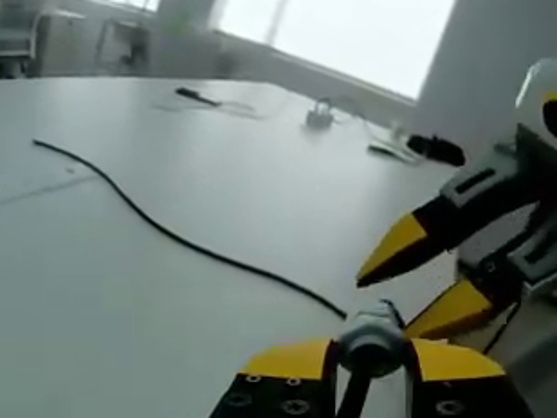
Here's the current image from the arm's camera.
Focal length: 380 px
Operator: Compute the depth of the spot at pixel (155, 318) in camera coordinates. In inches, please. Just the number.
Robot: 14.6
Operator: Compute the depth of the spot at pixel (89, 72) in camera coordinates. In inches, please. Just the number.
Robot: 121.8
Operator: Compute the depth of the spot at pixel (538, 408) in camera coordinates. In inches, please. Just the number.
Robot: 9.7
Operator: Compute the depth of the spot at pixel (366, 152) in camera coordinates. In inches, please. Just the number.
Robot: 52.0
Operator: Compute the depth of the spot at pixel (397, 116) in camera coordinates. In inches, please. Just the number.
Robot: 91.0
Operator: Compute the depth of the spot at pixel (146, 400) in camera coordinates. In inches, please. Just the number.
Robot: 11.0
